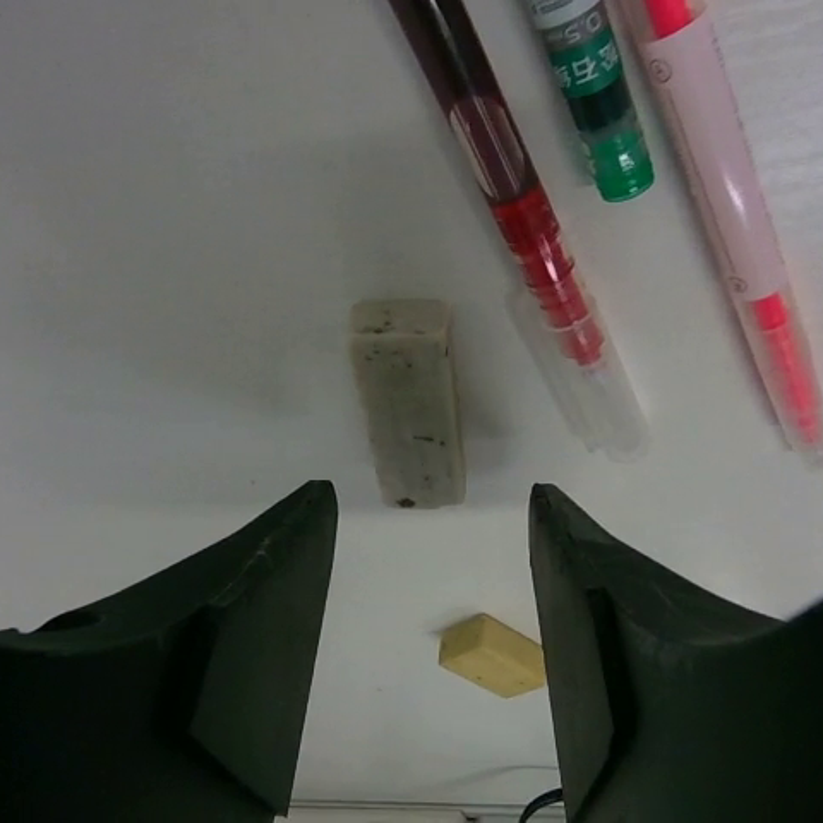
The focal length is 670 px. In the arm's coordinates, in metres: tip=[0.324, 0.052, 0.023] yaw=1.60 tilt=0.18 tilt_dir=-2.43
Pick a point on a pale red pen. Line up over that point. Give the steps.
Pale red pen: pixel (678, 43)
Going straight down, the gripper lands at: (433, 469)
Error right in the image ≈ 0.037 m
Error up in the image ≈ 0.089 m
Image right, in the arm's axes = (cos(yaw), sin(yaw)) = (cos(1.60), sin(1.60)) = (-0.029, 1.000)
Image up, in the arm's axes = (-sin(yaw), cos(yaw)) = (-1.000, -0.029)
Move = error right × image right + error up × image up = 0.037 × (-0.029, 1.000) + 0.089 × (-1.000, -0.029) = (-0.090, 0.034) m
Goal = tip + move = (0.324, 0.052) + (-0.090, 0.034) = (0.234, 0.086) m
Length of the move = √((-0.090)² + 0.034²) = 0.096 m
Already lined up (within 0.02 m)? 0.096 ≥ 0.02, so no
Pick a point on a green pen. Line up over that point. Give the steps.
Green pen: pixel (585, 90)
Going straight down, the gripper lands at: (433, 469)
Error right in the image ≈ 0.024 m
Error up in the image ≈ 0.082 m
Image right, in the arm's axes = (cos(yaw), sin(yaw)) = (cos(1.60), sin(1.60)) = (-0.029, 1.000)
Image up, in the arm's axes = (-sin(yaw), cos(yaw)) = (-1.000, -0.029)
Move = error right × image right + error up × image up = 0.024 × (-0.029, 1.000) + 0.082 × (-1.000, -0.029) = (-0.083, 0.022) m
Goal = tip + move = (0.324, 0.052) + (-0.083, 0.022) = (0.241, 0.074) m
Length of the move = √((-0.083)² + 0.022²) = 0.086 m
Already lined up (within 0.02 m)? 0.086 ≥ 0.02, so no
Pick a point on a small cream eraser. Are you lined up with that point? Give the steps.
Small cream eraser: pixel (403, 360)
Going straight down, the gripper lands at: (433, 469)
Error right in the image ≈ -0.005 m
Error up in the image ≈ 0.031 m
Image right, in the arm's axes = (cos(yaw), sin(yaw)) = (cos(1.60), sin(1.60)) = (-0.029, 1.000)
Image up, in the arm's axes = (-sin(yaw), cos(yaw)) = (-1.000, -0.029)
Move = error right × image right + error up × image up = -0.005 × (-0.029, 1.000) + 0.031 × (-1.000, -0.029) = (-0.031, -0.006) m
Goal = tip + move = (0.324, 0.052) + (-0.031, -0.006) = (0.293, 0.046) m
Length of the move = √((-0.031)² + (-0.006)²) = 0.032 m
Lined up (within 0.02 m)? 0.032 ≥ 0.02, so no
